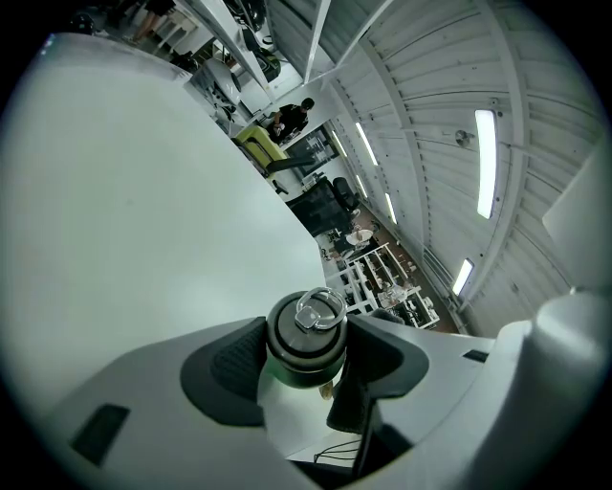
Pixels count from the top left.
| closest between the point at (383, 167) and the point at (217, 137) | The point at (217, 137) |
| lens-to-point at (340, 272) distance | 8.3 ft |
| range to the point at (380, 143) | 10.4 ft |
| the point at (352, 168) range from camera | 17.1 ft |
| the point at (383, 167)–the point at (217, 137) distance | 16.3 ft |
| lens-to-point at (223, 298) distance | 0.5 ft |
